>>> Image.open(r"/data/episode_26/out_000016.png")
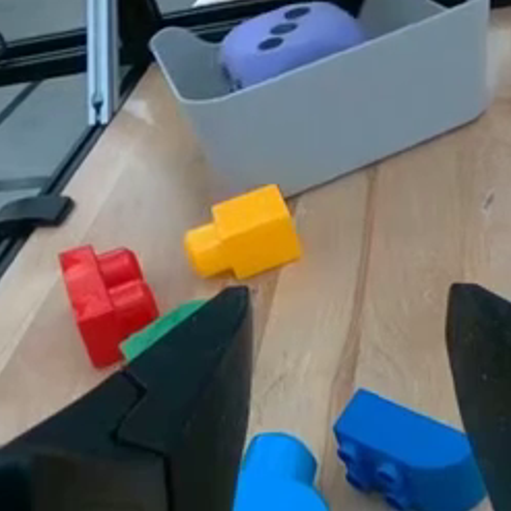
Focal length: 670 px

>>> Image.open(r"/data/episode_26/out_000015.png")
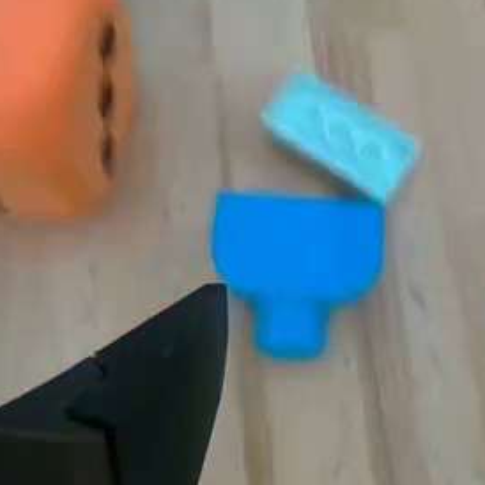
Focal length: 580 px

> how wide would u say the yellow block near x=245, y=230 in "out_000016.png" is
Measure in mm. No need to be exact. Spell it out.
Forty-one millimetres.
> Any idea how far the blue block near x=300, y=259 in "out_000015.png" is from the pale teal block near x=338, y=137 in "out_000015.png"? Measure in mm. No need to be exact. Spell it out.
Sixty-four millimetres.
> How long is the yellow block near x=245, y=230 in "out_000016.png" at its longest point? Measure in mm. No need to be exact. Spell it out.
Fifty-seven millimetres.
